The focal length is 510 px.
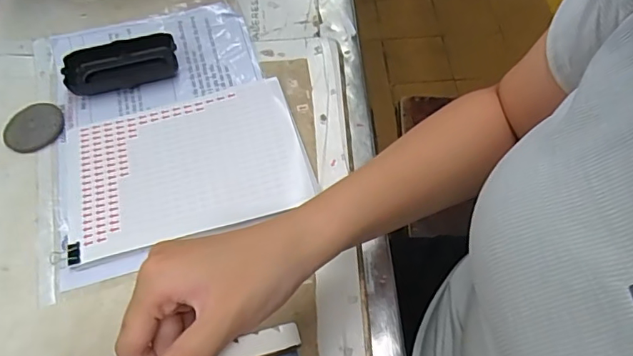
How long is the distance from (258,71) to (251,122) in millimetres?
68

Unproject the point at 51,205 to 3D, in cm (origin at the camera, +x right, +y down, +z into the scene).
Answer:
(-23.5, 2.4, 45.0)

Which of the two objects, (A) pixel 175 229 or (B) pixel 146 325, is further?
(A) pixel 175 229

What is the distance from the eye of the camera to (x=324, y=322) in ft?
1.27

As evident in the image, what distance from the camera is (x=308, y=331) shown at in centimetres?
38.5

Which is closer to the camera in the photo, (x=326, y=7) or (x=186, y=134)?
(x=186, y=134)

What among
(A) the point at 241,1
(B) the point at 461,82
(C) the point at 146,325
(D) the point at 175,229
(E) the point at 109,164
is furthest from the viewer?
(B) the point at 461,82

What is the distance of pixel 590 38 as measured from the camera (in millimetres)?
294

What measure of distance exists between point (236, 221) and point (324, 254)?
0.488 feet

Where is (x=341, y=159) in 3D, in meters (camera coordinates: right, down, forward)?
(0.023, -0.017, 0.469)

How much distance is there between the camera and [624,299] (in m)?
0.19

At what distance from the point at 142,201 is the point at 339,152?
18.2 cm

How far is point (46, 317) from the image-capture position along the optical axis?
15.64 inches

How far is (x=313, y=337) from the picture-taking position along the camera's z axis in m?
0.38

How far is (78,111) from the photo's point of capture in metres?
0.51

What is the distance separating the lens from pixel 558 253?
0.707 feet

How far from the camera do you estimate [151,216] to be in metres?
0.44

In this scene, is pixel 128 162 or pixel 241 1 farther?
pixel 241 1

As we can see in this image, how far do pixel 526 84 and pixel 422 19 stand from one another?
1.44 m

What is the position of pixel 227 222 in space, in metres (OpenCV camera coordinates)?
(-0.075, 0.038, 0.428)

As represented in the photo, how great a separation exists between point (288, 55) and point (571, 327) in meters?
0.41

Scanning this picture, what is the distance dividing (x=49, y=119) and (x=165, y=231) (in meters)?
0.18

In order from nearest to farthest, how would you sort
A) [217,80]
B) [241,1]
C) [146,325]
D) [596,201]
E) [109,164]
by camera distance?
[596,201]
[146,325]
[109,164]
[217,80]
[241,1]
